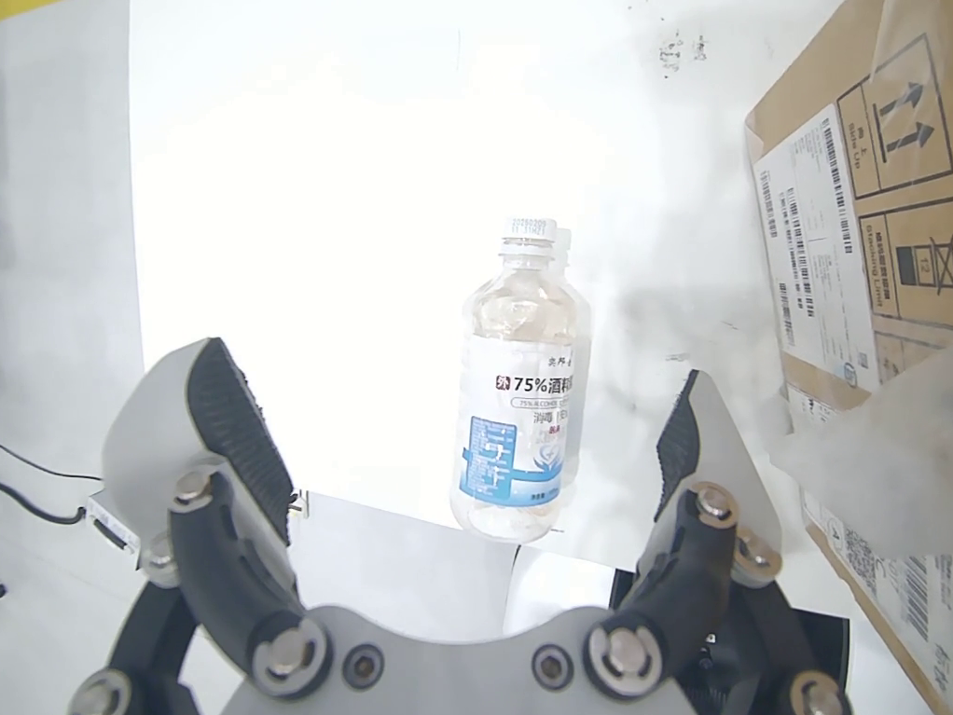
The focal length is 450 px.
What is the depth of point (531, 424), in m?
0.233
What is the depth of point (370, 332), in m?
0.319
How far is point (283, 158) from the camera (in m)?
0.315
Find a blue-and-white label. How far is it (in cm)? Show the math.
Location: (515, 388)
Edge pixels: (504, 506), (520, 342)
Apparent size = √((520 - 504)² + (506 - 342)²) = 165 px
True size ≈ 8.9 cm
Distance = focal length × true size / apparent size = 450 × 8.9 / 165 = 24.3 cm
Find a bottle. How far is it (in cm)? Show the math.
Location: (519, 323)
Edge pixels: (504, 539), (528, 218)
Apparent size = √((528 - 504)² + (539 - 218)²) = 322 px
True size ≈ 17.6 cm
Distance = focal length × true size / apparent size = 450 × 17.6 / 322 = 24.6 cm
